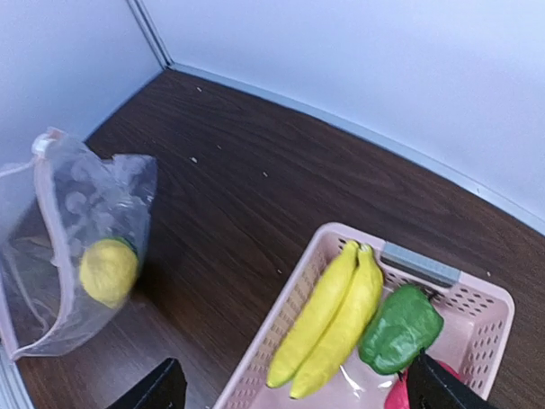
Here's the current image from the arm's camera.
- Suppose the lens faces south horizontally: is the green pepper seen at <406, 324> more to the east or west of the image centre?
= west
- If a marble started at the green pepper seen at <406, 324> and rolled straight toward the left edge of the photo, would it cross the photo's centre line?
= yes
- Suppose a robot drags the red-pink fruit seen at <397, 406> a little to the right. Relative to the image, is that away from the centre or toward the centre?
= away from the centre
